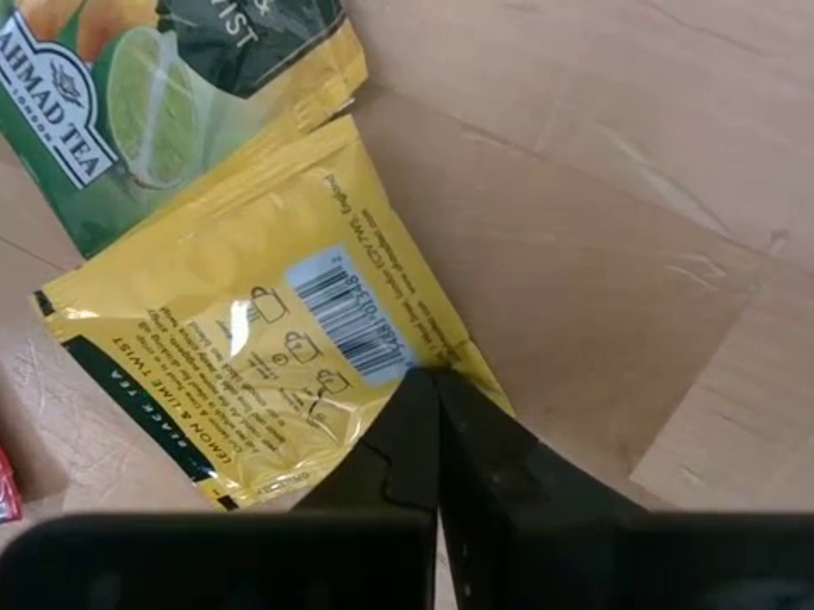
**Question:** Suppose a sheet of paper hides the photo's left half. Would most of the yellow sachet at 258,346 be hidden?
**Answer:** yes

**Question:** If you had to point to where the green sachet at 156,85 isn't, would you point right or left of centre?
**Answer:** right

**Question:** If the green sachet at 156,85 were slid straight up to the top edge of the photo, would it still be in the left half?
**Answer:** yes

